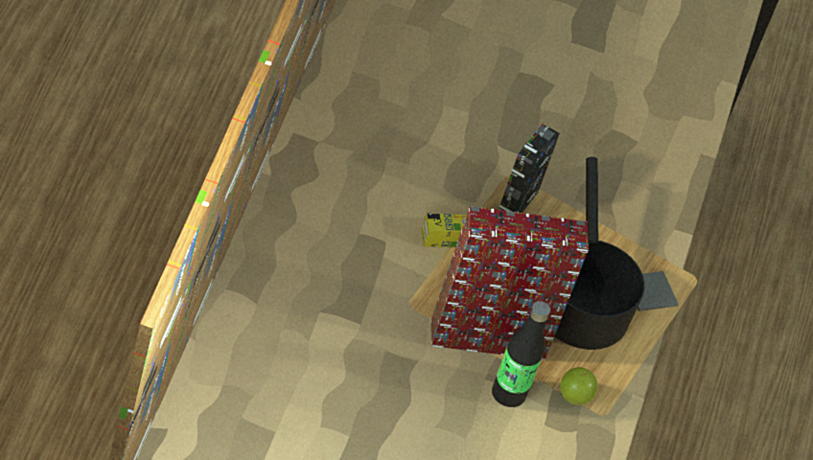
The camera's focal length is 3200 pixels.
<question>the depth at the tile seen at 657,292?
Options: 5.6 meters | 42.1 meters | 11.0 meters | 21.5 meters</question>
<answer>5.6 meters</answer>
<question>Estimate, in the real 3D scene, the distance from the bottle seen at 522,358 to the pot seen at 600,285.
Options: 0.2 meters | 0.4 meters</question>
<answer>0.4 meters</answer>
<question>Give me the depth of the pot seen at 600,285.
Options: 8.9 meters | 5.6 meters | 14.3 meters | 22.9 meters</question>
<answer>5.6 meters</answer>
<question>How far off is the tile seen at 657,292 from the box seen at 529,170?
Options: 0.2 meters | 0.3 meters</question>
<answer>0.3 meters</answer>
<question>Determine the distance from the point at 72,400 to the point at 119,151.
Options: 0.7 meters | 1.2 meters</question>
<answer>0.7 meters</answer>
